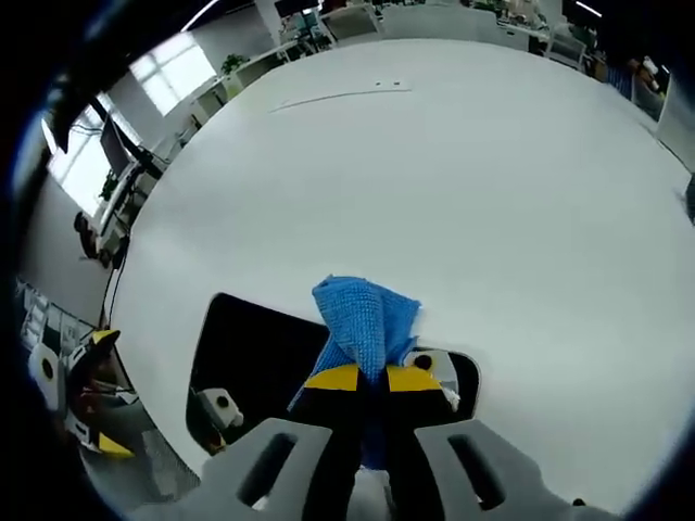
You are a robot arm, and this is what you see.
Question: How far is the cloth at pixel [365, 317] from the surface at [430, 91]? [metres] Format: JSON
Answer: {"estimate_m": 0.355}

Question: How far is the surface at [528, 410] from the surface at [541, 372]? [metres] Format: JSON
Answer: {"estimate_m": 0.027}

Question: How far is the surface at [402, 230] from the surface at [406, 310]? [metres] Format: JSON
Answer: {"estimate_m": 0.071}

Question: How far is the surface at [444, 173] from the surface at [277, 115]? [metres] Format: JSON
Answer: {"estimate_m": 0.354}

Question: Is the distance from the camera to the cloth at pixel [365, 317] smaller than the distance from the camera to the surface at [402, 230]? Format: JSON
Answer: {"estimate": true}

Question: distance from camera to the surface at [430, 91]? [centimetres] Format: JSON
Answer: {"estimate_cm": 27.0}

